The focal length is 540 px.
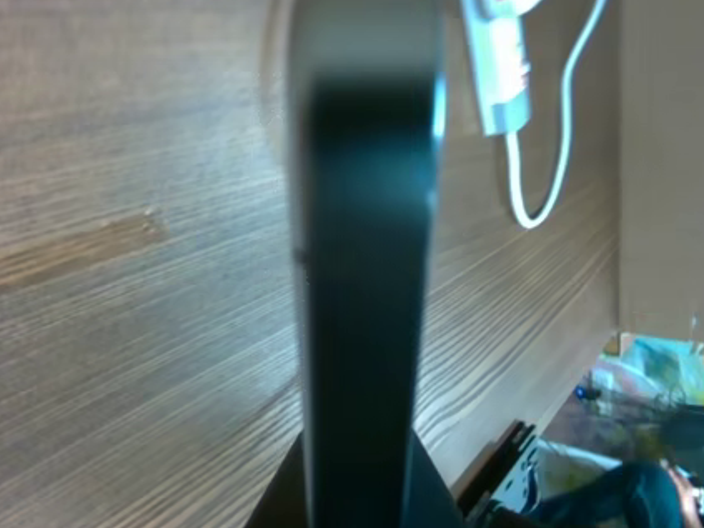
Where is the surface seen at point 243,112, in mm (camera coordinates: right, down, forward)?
(-60, -85, 302)

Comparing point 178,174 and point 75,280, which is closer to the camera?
point 75,280

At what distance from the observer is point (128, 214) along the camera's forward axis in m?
0.258

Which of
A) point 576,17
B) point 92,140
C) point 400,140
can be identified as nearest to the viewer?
point 400,140

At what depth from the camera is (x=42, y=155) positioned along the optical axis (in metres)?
0.228

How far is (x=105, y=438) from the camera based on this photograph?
25.8cm

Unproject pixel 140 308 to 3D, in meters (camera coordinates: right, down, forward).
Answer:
(-0.104, 0.022, 0.266)

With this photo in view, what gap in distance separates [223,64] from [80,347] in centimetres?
16.1

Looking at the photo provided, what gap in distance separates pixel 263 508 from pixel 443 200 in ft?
1.357

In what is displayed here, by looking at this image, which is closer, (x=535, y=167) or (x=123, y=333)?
(x=123, y=333)

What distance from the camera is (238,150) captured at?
0.301 m

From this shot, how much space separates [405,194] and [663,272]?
93.0 cm

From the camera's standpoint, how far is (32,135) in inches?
8.82

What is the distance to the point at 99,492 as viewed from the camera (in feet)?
0.846

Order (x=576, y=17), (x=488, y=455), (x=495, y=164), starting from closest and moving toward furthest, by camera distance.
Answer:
(x=495, y=164) < (x=488, y=455) < (x=576, y=17)

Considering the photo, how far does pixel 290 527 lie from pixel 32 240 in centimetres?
21.4

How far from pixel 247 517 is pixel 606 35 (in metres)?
0.735

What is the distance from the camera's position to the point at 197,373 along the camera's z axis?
0.293 m

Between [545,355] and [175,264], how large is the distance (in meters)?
0.524

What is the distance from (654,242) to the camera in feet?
2.720

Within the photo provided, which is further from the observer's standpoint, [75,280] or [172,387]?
[172,387]

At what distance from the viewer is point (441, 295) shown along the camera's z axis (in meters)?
0.472

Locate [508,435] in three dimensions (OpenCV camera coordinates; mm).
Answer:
(178, 195, 610)
